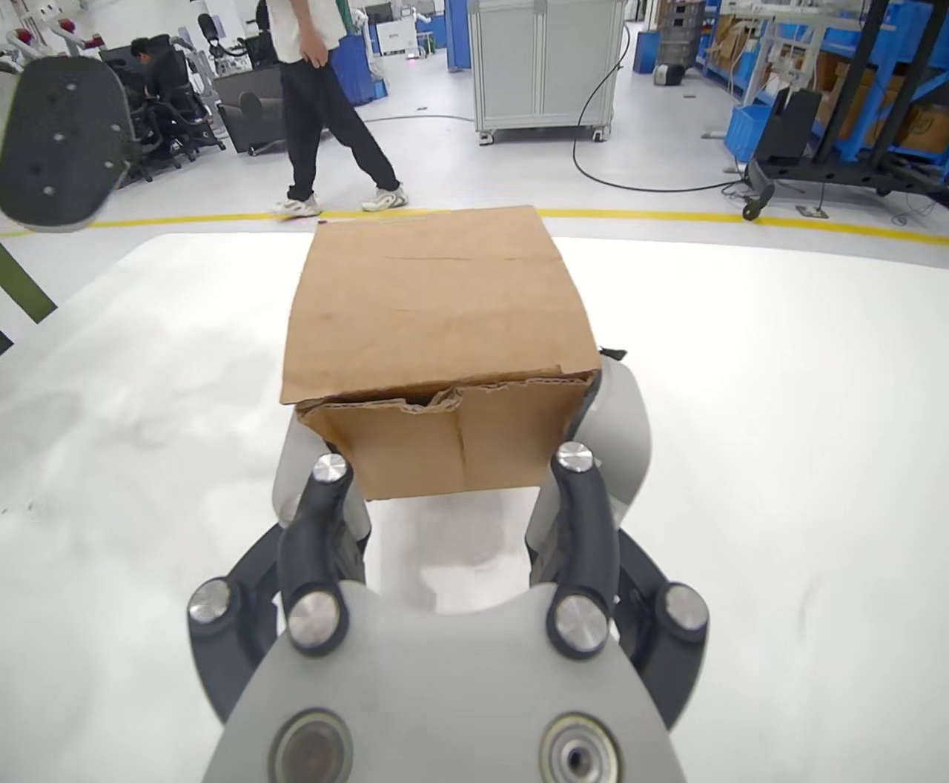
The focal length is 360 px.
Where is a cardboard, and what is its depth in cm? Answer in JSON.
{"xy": [442, 354], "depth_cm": 9.6}
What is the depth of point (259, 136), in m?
3.281
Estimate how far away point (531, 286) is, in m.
0.108
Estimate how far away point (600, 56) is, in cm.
221.0
